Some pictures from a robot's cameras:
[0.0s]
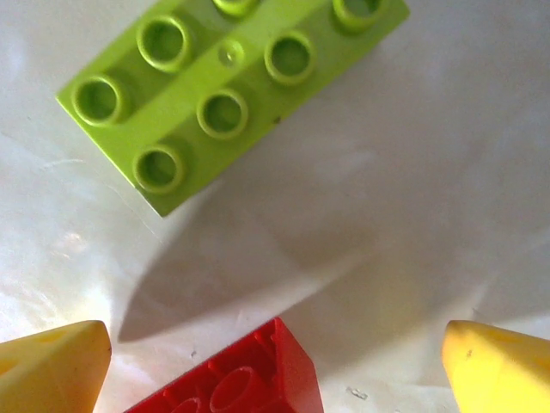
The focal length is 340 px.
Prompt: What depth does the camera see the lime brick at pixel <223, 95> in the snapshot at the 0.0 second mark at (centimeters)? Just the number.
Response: 6.2

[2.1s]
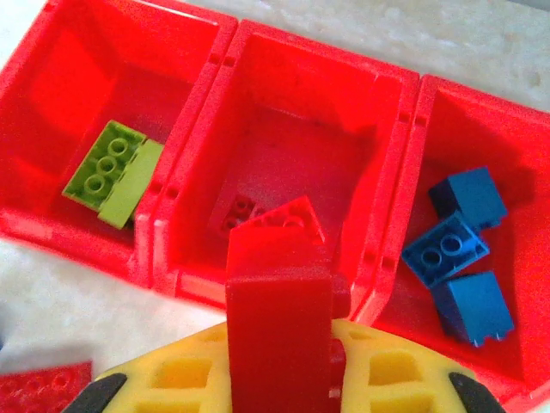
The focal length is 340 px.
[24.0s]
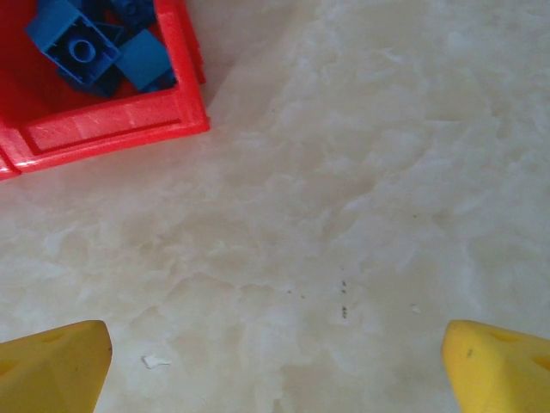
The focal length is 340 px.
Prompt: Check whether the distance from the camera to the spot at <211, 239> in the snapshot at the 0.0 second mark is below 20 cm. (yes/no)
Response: Yes.

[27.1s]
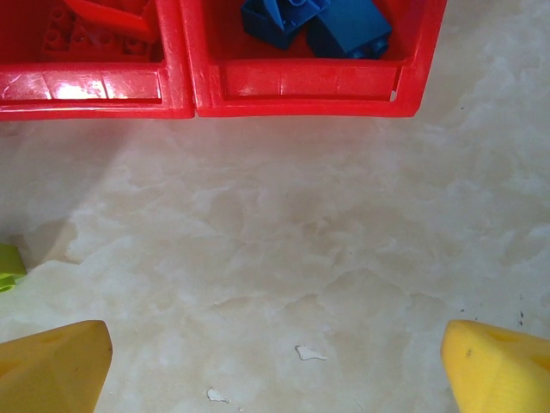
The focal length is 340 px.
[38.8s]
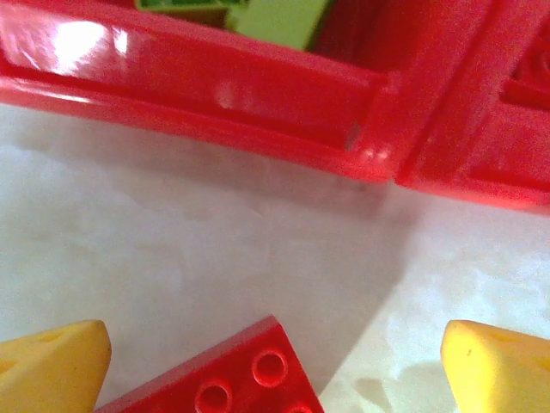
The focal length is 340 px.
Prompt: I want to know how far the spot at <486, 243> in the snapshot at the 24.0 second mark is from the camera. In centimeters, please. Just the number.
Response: 20.1

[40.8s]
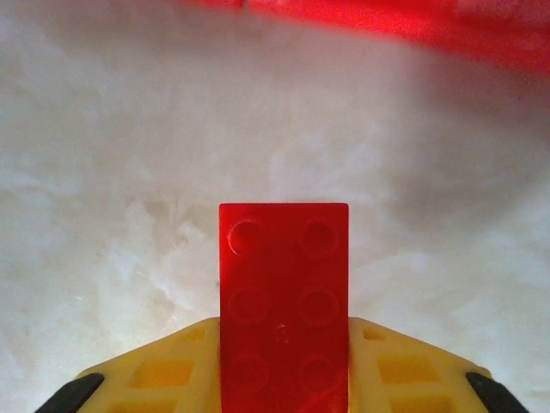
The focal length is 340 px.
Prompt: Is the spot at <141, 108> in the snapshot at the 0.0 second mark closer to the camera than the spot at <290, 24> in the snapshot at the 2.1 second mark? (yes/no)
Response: Yes.

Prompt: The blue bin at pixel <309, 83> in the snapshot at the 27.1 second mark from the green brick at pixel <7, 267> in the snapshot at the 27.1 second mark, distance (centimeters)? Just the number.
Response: 18.8

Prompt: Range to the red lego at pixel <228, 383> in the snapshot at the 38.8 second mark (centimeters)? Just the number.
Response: 8.8

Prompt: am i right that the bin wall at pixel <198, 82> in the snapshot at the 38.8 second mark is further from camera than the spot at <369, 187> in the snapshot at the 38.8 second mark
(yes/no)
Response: No.

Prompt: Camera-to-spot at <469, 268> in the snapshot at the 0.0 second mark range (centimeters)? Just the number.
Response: 9.3

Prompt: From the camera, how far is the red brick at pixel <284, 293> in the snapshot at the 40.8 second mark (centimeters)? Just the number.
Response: 7.8

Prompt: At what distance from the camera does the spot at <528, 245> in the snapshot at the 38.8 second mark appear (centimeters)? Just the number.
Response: 12.8

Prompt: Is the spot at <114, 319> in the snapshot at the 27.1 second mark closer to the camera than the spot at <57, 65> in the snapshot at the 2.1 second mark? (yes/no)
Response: Yes.

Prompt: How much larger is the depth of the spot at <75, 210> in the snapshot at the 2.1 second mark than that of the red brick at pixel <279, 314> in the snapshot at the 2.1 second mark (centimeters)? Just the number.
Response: 19.6

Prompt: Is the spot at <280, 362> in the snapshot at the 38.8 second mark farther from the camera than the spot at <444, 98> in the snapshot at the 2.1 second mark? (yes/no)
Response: No.

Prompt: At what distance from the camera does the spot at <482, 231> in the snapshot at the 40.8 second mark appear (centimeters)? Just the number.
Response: 12.4

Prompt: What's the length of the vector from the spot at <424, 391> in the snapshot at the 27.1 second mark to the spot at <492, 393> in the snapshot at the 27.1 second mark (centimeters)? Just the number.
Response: 11.7

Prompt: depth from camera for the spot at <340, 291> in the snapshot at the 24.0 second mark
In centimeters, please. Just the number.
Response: 19.9

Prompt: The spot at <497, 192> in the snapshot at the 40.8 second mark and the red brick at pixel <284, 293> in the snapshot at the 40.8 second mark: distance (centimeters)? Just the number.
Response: 9.5

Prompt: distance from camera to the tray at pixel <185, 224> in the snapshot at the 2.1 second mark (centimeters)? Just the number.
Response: 20.5

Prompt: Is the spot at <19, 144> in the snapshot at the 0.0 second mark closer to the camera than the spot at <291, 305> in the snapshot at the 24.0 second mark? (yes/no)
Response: Yes.

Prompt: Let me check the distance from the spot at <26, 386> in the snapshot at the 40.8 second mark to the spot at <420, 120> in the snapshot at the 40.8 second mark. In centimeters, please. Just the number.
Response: 18.5

